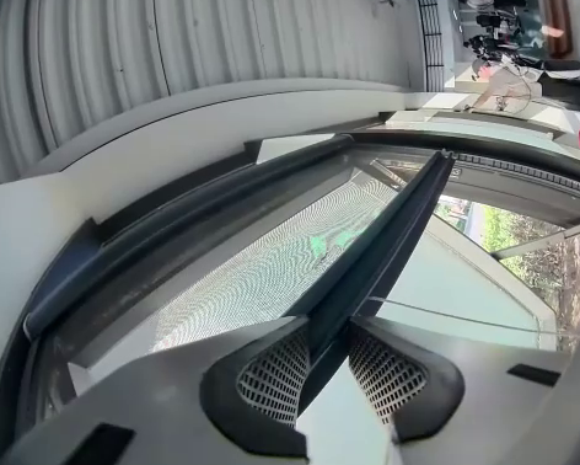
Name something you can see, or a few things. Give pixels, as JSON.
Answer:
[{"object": "mesh", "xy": [266, 276]}]

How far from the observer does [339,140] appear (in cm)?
46.9

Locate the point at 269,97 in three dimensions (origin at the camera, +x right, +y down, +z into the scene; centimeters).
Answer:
(-15.8, -83.9, 102.8)

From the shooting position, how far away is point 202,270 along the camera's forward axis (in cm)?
33.0

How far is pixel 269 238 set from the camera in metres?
0.40

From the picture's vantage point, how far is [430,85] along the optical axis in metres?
2.43

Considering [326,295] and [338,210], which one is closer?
[326,295]

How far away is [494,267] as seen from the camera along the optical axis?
0.952ft

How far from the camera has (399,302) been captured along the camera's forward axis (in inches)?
11.76

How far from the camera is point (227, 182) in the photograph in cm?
33.2

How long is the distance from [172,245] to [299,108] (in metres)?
1.29

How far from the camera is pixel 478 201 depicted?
298 millimetres

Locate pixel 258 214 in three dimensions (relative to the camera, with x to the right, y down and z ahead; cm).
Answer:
(-6.2, -3.5, 37.1)

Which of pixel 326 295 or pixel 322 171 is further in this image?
pixel 322 171

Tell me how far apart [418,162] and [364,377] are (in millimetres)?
463

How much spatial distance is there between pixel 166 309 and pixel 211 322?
0.09 meters

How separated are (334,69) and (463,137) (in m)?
1.96
